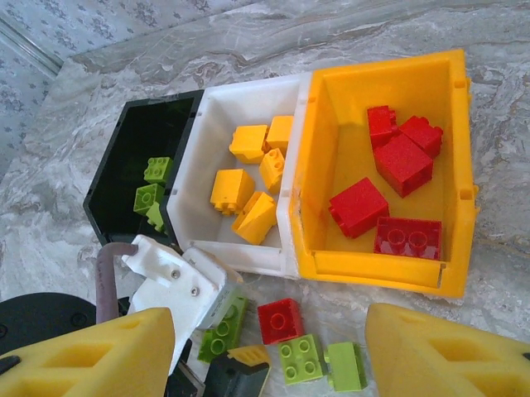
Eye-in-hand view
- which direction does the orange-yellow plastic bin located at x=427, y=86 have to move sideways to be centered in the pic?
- Left.
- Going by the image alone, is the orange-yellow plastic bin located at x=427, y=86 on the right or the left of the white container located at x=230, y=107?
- Right.
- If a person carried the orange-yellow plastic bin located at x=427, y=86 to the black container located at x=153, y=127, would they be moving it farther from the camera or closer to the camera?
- Farther.
